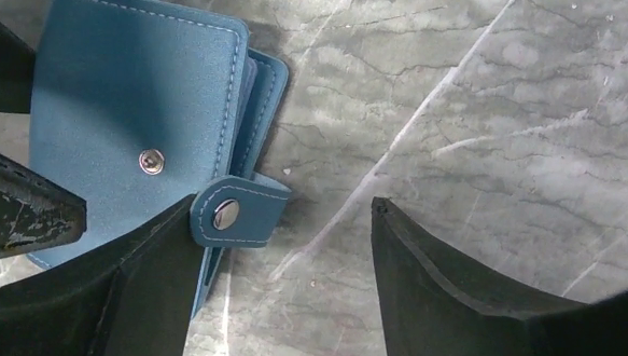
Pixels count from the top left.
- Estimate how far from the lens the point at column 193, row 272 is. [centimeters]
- In this image, the depth of the point at column 193, row 272 is roughly 13.2 centimeters.
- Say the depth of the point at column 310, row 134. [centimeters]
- The point at column 310, row 134 is at a depth of 16.0 centimeters.
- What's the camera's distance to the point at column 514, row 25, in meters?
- The point at column 514, row 25 has a depth from the camera of 0.137 meters.
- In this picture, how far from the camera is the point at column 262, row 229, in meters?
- The point at column 262, row 229 is at a depth of 0.150 meters.
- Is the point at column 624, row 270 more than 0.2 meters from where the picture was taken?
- No
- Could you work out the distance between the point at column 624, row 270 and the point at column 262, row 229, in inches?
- The point at column 624, row 270 and the point at column 262, row 229 are 4.6 inches apart.
